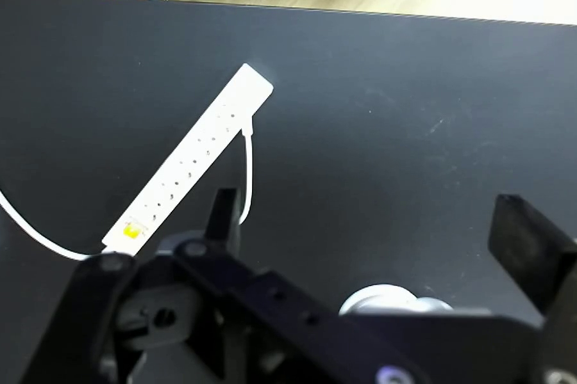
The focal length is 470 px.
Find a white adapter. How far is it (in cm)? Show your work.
Location: (241, 98)
Opposite edges: (170, 154), (199, 177)
Apparent size = √((199 − 170)² + (177 − 154)²) = 37 px
Physical size ≈ 5.0 cm
Distance = focal length × physical size / apparent size = 470 × 5.0 / 37 = 63.5 cm
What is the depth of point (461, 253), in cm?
69.8
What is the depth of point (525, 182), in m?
0.655
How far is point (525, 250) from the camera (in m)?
0.139
